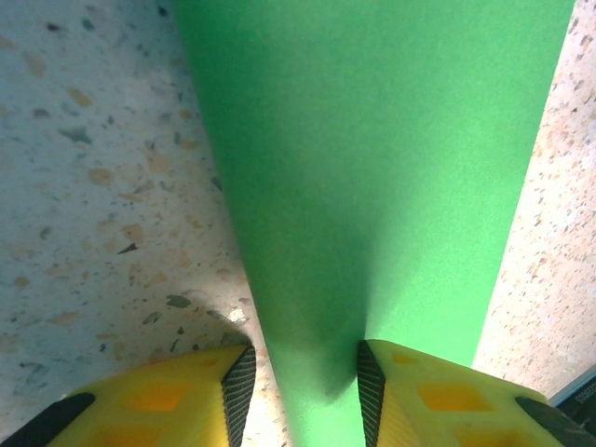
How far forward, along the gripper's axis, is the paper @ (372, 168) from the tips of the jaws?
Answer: about 6 mm
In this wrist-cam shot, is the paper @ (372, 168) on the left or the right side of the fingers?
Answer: right
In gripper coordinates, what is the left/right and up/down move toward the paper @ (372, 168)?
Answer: 14 mm right; 49 mm up
